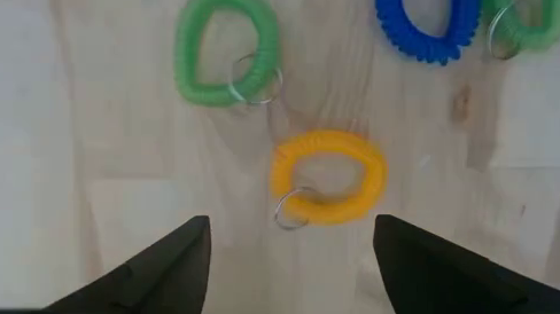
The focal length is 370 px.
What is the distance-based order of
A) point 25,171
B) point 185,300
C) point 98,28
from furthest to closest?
point 25,171, point 98,28, point 185,300

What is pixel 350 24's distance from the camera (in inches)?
6.41

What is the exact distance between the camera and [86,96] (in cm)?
17.4

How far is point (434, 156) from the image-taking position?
0.181 metres

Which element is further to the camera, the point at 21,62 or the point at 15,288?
the point at 15,288

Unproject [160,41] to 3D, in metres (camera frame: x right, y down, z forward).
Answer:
(-0.055, -0.052, 0.166)

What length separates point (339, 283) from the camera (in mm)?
204

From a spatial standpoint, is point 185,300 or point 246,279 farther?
point 246,279

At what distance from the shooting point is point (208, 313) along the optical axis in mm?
212

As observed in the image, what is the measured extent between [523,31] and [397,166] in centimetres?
7.6

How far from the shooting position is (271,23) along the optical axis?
0.163 meters

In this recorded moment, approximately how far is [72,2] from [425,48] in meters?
0.156

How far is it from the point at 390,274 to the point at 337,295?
0.389ft

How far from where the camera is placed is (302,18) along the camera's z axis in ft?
0.533

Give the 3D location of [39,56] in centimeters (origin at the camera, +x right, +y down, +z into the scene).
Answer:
(-11.4, -4.8, 16.8)

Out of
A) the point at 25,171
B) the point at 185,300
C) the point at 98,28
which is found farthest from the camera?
the point at 25,171

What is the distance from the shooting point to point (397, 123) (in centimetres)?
17.6

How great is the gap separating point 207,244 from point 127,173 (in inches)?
4.21

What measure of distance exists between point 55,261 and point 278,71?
0.542 ft

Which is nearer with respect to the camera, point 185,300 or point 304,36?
point 185,300

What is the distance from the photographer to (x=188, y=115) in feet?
0.578

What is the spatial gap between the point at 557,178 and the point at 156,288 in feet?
0.636

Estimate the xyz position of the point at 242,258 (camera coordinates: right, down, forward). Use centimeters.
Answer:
(-2.0, 5.5, 20.0)
